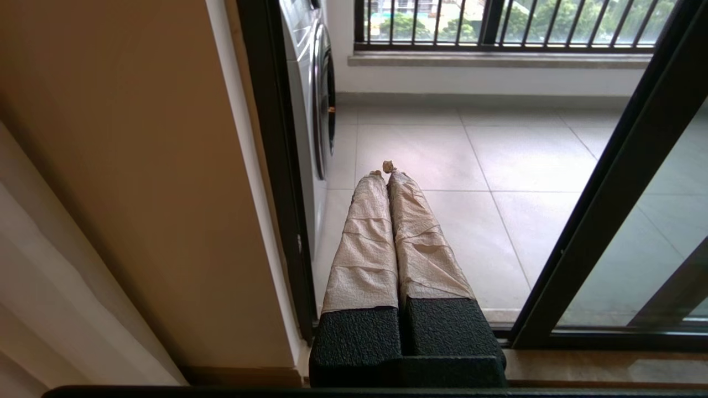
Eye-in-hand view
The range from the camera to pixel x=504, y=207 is 138.9 centimeters.
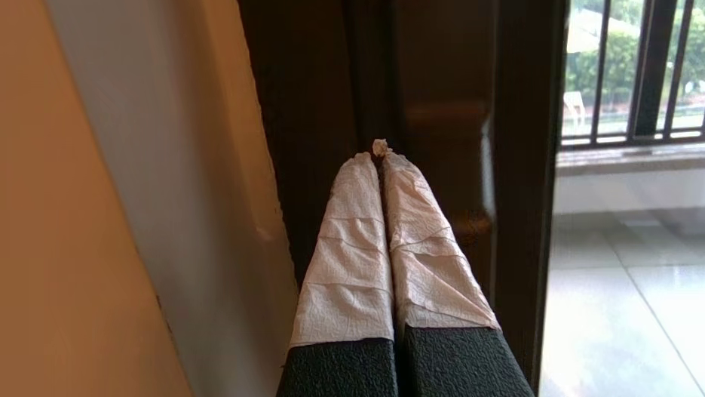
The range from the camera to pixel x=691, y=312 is 137.6 centimeters.
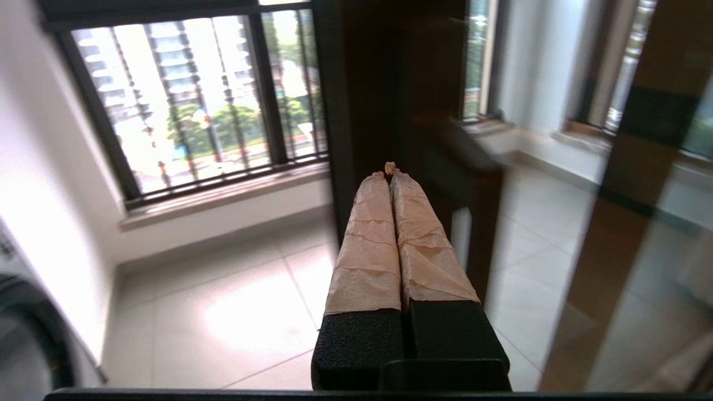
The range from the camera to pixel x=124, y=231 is 150.4 centimeters.
